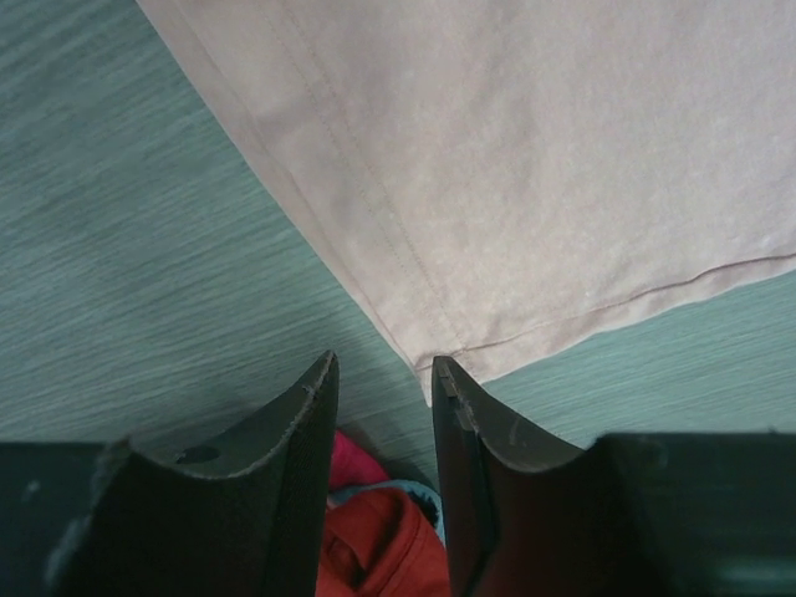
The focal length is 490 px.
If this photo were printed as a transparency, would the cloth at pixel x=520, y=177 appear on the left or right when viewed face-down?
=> Left.
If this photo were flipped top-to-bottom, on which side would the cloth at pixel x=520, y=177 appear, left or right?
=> Right.
